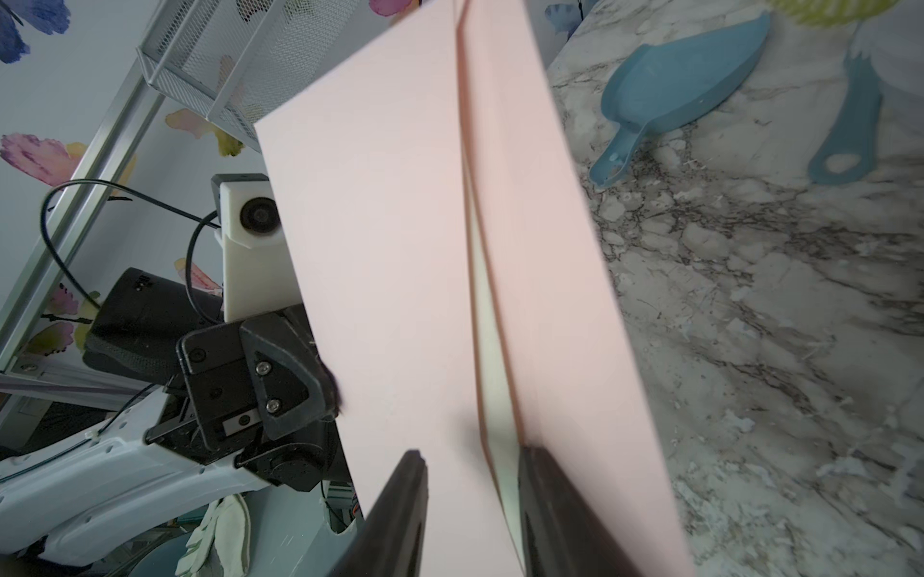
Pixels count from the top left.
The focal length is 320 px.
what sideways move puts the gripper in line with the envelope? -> Left: 0.3 centimetres.
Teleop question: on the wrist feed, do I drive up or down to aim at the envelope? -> Up.
